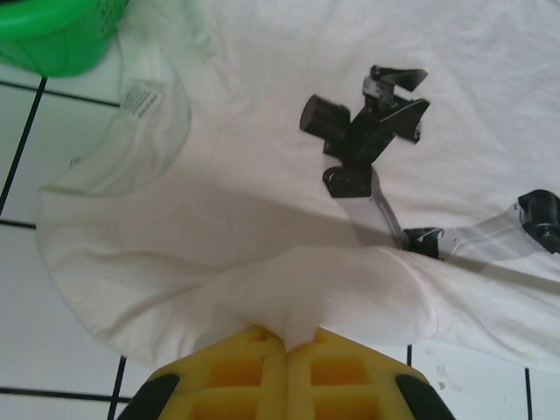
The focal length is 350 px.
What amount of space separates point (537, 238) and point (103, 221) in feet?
1.147

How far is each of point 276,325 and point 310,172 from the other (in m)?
0.200

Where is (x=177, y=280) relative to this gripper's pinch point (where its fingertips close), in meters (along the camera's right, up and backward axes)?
(-0.071, -0.013, -0.145)

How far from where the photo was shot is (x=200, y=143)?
0.265 metres

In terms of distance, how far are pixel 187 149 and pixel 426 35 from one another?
0.253 meters

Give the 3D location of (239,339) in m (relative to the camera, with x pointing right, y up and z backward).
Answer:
(-0.009, -0.029, -0.078)

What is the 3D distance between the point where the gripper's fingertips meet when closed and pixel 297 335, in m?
0.014

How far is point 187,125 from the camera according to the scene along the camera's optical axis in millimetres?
267

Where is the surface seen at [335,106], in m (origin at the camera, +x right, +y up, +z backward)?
(0.048, 0.089, -0.292)

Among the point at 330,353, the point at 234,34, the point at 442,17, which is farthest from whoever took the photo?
the point at 442,17

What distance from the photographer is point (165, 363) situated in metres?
0.217

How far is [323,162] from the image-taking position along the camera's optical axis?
27.9cm

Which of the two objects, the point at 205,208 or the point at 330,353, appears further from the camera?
the point at 205,208

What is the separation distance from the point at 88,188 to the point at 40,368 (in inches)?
4.66

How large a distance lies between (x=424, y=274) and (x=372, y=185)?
8.3 cm

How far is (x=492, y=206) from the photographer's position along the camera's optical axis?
0.296 m

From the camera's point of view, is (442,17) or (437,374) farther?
(442,17)

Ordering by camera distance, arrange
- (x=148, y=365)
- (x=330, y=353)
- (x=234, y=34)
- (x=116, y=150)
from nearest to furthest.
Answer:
(x=330, y=353) < (x=148, y=365) < (x=116, y=150) < (x=234, y=34)

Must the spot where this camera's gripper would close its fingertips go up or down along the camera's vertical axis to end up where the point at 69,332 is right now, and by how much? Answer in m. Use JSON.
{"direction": "down", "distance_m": 0.043}

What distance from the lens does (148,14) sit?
0.930 feet

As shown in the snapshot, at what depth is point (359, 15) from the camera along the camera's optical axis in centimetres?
32.2

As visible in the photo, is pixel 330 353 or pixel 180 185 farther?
pixel 180 185

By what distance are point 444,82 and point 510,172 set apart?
3.99 inches

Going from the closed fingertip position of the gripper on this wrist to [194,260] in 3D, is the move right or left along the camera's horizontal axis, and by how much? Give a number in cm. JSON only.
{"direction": "left", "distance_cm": 6.0}

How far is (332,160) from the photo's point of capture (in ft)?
0.921

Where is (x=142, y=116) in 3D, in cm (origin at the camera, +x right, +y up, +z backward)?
(-10.4, 7.2, -26.2)

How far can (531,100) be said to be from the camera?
13.11 inches
